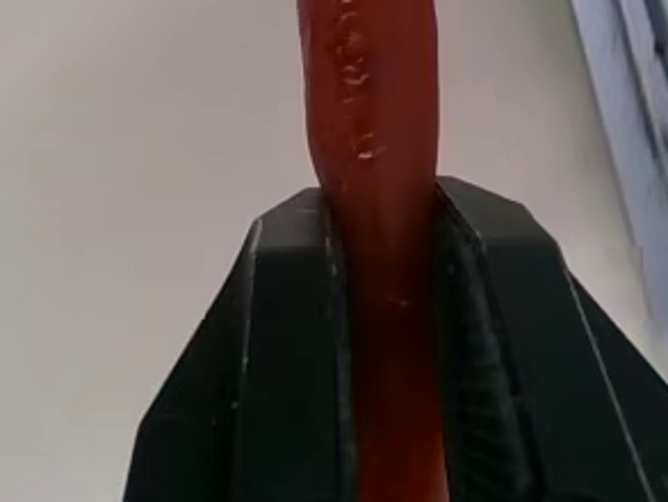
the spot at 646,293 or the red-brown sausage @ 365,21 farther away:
spot at 646,293
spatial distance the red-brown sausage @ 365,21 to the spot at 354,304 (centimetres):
2.7
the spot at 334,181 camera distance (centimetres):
8.7
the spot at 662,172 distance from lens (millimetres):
154
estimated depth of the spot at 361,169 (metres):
0.086
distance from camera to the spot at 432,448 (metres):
0.091
